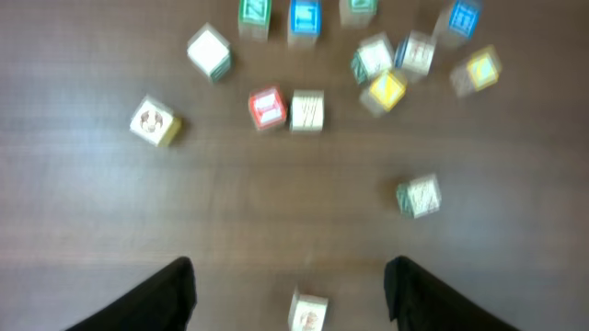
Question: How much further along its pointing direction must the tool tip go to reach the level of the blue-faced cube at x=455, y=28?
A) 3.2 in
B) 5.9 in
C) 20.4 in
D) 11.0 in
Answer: D

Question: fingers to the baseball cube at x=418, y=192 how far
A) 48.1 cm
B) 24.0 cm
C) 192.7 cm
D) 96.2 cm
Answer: B

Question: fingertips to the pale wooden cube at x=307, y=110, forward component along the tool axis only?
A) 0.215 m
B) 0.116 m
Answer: A

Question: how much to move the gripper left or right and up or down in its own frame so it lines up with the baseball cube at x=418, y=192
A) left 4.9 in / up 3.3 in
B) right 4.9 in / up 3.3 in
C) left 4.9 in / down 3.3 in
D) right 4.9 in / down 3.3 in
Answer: D

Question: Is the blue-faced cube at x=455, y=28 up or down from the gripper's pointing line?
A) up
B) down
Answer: A

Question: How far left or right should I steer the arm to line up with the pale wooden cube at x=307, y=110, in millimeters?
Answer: right 12 mm

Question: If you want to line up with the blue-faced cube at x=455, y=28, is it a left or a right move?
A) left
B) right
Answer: B

